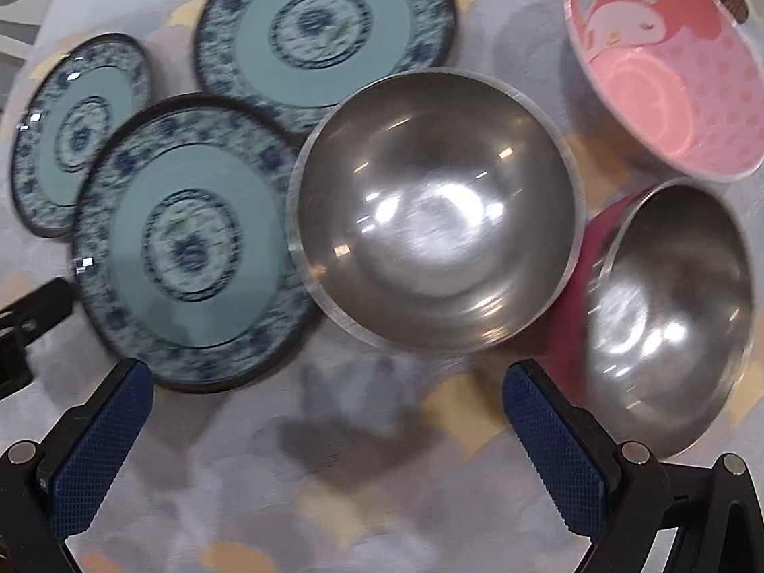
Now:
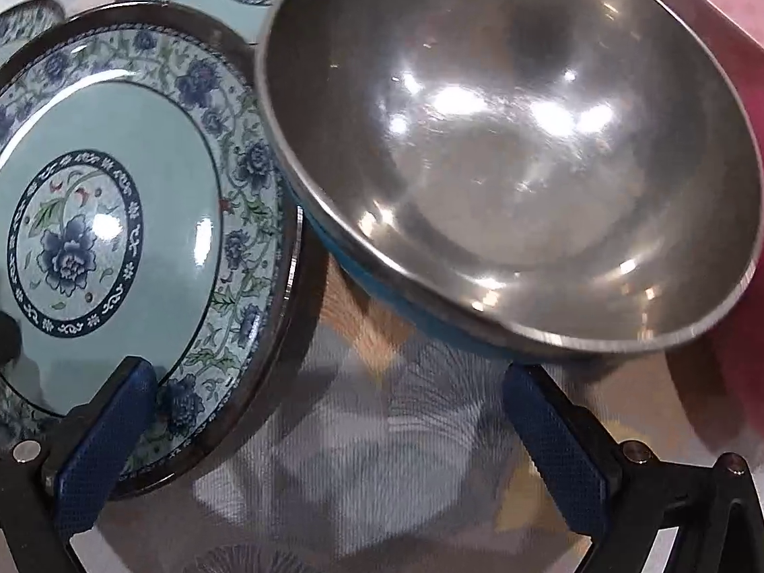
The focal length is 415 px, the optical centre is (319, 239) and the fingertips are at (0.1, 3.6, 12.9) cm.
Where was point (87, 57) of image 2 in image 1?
[192, 125]
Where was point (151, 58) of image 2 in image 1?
[238, 135]
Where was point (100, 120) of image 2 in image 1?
[207, 171]
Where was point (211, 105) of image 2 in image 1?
[279, 175]
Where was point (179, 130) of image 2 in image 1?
[257, 186]
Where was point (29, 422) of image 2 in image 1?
[161, 352]
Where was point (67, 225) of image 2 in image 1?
[189, 236]
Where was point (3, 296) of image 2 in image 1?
[140, 276]
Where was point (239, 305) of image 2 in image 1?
[297, 289]
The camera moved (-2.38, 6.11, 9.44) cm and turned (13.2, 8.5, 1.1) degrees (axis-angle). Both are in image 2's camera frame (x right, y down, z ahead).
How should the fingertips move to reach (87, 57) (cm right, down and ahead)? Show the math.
In image 1: (192, 125)
Lens distortion: too large to triangulate
Depth by eye: about 14.1 cm
Right of the camera: about -9.7 cm
Down from the camera: about -7.6 cm
From the fingertips = (right, down, depth) - fingertips = (-9.7, -7.6, 14.1) - (0.1, 3.6, 12.9) = (-9.8, -11.2, 1.2) cm
Between the fingers? no
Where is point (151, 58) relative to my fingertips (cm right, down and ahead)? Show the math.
In image 1: (238, 135)
Lens distortion: too large to triangulate
Depth by eye: about 13.9 cm
Right of the camera: about -6.5 cm
Down from the camera: about -7.0 cm
From the fingertips = (right, down, depth) - fingertips = (-6.5, -7.0, 13.9) - (0.1, 3.6, 12.9) = (-6.6, -10.6, 1.0) cm
Between the fingers? no
